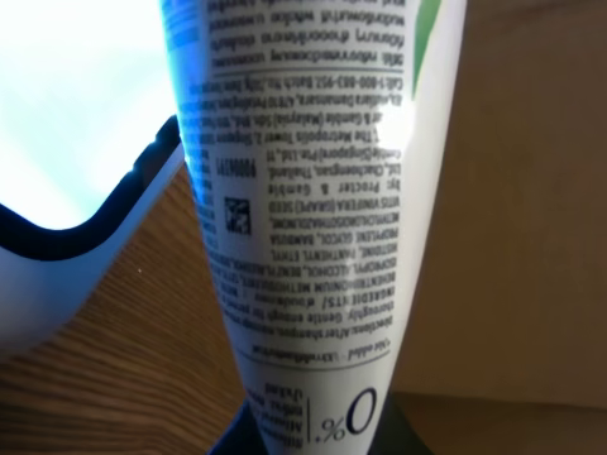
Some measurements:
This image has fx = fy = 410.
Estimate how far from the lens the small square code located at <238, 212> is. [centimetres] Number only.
5.7

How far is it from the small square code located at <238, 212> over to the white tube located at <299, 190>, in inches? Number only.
0.4

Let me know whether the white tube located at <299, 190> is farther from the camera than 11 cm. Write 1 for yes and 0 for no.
0

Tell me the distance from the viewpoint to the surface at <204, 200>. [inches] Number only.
2.4

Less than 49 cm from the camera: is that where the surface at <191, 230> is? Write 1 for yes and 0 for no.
1

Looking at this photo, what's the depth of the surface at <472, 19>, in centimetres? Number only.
17.5

